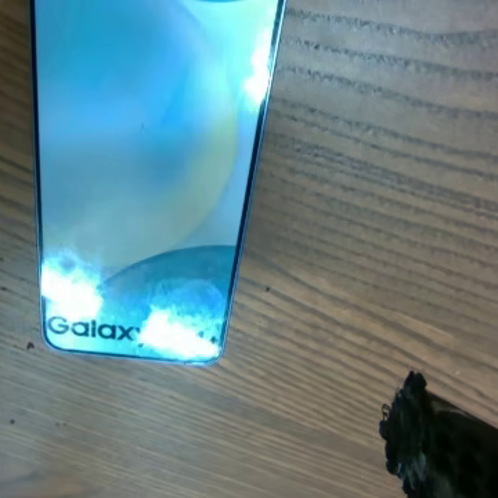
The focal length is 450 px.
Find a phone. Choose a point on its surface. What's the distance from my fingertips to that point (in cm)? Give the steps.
Where the fingertips would meet: pixel (180, 408), depth ≈ 9.5 cm
Phone: pixel (154, 67), depth ≈ 13.8 cm
Ahead = object depth − fingertip depth = 13.8 − 9.5 = 4.3 cm
Right of the fingertips ≈ -0.9 cm
Down from the fingertips ≈ -9.0 cm
Straight-line distance = √(ahead² + right² + down²) = √(4.3² + (-0.9)² + (-9.0)²) = 10.0 cm
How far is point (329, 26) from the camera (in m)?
0.140
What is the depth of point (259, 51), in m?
0.135
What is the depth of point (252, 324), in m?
0.191
